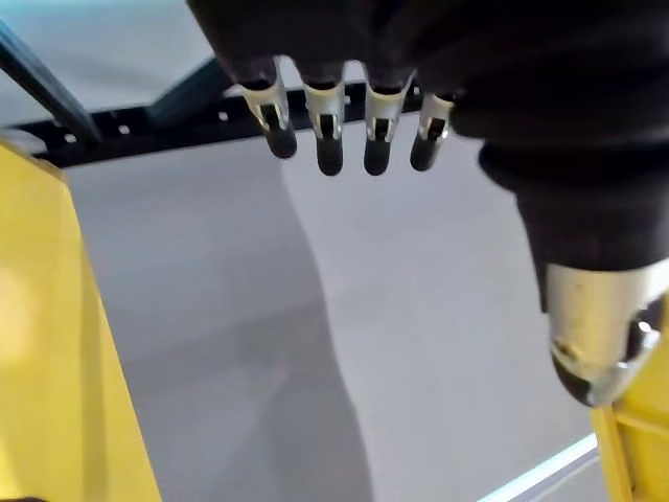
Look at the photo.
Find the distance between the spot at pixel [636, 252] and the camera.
160 millimeters.

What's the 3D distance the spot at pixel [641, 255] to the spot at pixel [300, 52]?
183 millimeters.

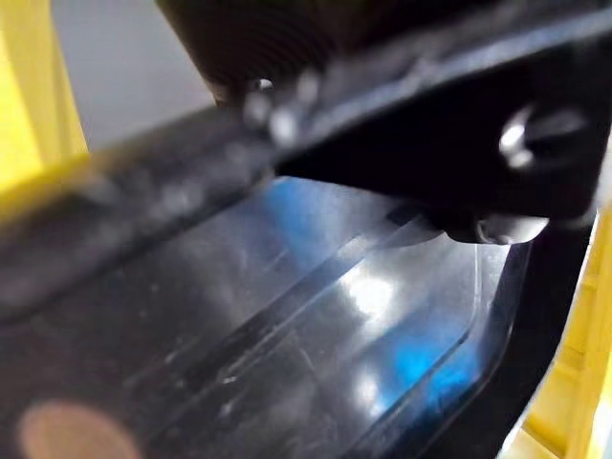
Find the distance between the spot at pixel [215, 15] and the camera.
64 millimeters.

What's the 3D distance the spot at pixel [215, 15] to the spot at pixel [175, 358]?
77 millimeters.

